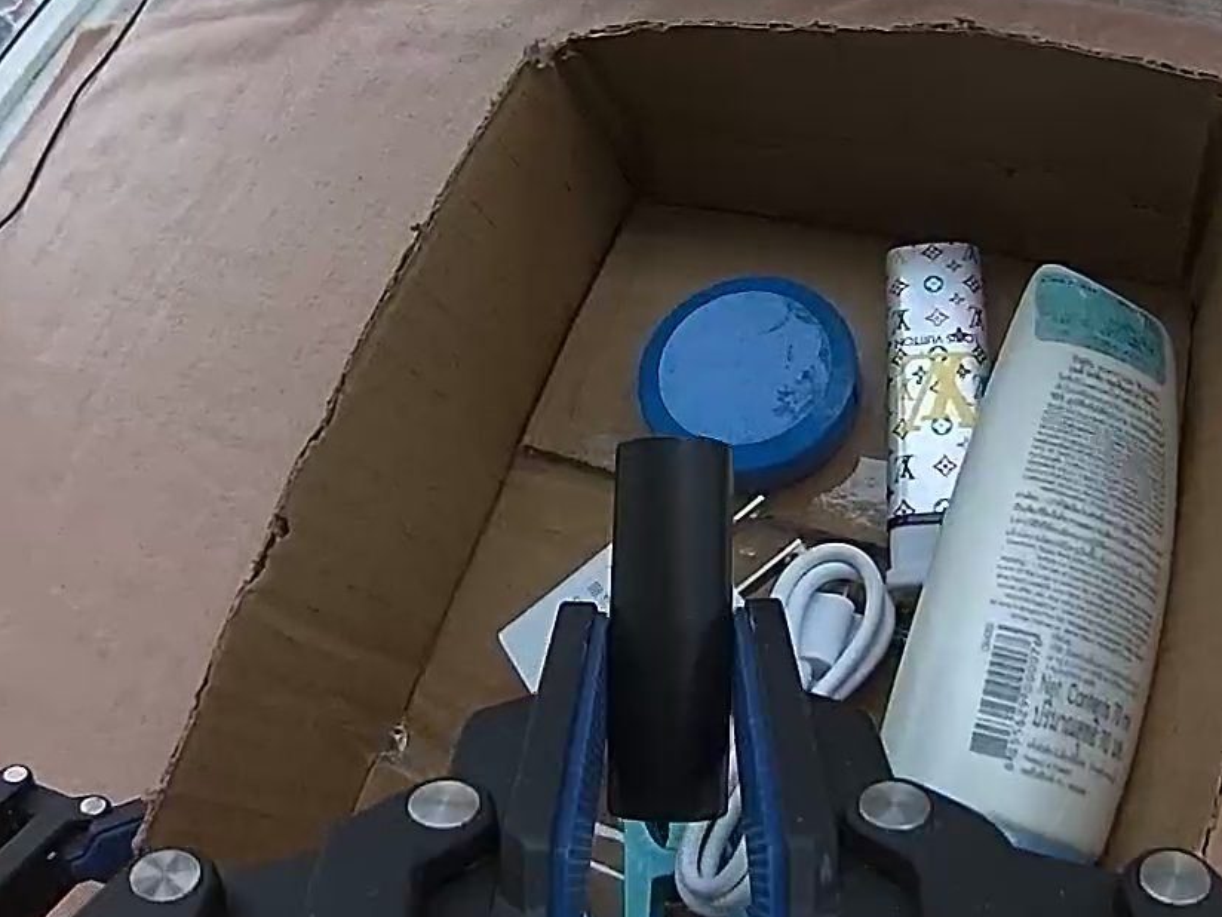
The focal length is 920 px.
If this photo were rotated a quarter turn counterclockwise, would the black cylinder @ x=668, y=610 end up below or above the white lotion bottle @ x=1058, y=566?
below
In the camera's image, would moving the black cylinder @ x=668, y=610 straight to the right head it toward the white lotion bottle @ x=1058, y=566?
yes
